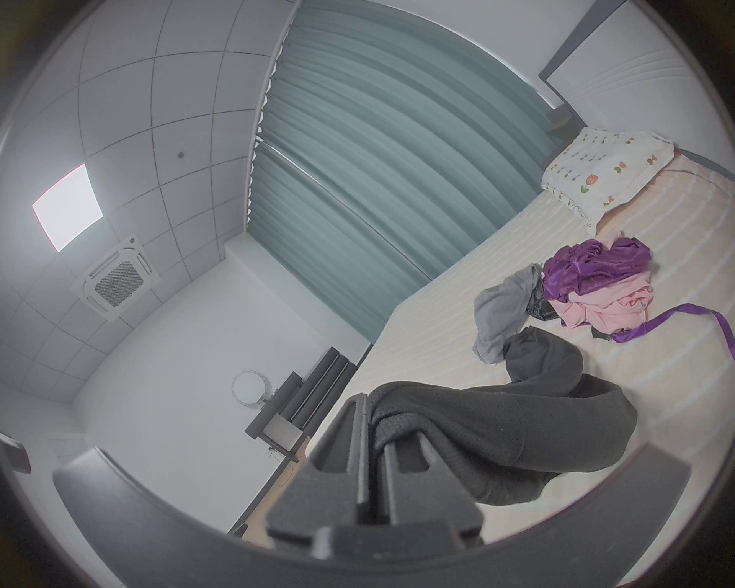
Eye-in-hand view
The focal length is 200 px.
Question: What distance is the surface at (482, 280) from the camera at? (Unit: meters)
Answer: 0.84 m.

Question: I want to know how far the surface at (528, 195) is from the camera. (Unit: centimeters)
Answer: The depth is 106 cm.

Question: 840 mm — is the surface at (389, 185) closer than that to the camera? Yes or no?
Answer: No

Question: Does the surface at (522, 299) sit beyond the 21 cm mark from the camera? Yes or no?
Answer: Yes

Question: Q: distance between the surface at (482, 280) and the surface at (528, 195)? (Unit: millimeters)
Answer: Around 905 mm.

